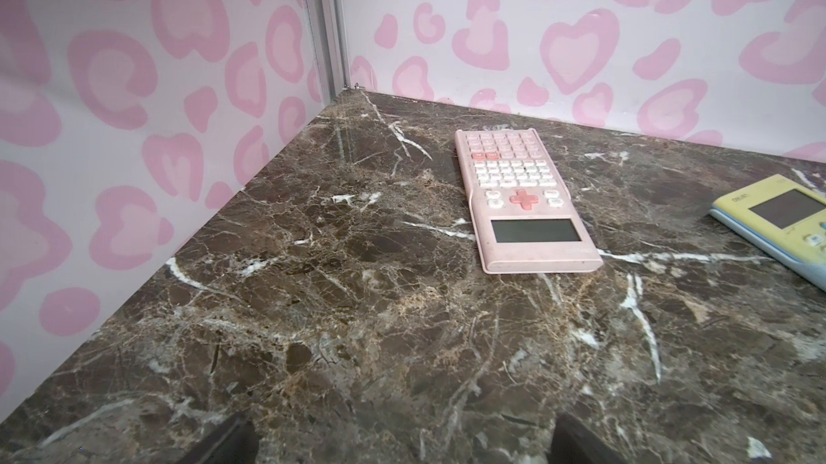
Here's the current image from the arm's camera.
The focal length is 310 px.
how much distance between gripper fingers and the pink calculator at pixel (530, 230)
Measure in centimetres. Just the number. 17.1
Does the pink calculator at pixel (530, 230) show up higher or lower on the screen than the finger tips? higher
